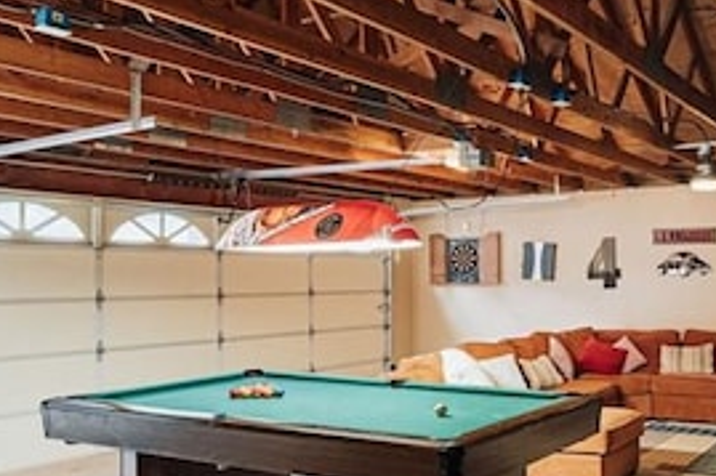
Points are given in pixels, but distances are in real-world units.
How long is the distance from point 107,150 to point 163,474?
352 centimetres

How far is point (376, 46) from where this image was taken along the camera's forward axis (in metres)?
6.34

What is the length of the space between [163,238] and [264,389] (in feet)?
14.1

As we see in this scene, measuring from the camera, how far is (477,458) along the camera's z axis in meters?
3.17

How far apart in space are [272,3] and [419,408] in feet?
11.1

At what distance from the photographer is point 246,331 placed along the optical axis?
9.54 metres

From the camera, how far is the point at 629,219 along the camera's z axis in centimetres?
912

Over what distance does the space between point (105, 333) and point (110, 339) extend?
0.26ft

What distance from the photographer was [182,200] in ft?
29.2

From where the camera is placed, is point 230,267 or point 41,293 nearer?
point 41,293

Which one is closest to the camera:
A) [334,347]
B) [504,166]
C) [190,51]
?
[190,51]

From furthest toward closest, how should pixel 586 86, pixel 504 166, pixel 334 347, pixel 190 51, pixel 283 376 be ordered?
pixel 334 347 > pixel 504 166 > pixel 586 86 > pixel 283 376 > pixel 190 51

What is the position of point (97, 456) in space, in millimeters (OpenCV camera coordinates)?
(-2285, 2030, 7707)

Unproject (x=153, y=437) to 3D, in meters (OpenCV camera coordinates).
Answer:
(-0.98, 1.02, 4.16)

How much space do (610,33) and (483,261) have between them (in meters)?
6.63

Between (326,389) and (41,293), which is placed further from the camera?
(41,293)

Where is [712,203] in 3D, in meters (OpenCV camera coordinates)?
(4.21, -0.43, 8.47)

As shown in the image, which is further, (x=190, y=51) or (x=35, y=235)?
(x=35, y=235)

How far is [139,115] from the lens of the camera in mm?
5259

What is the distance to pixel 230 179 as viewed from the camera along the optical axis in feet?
30.0

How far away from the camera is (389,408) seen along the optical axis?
4286mm

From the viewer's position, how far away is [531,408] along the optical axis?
3.92 m

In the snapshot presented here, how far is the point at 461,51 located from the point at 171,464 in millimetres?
2904
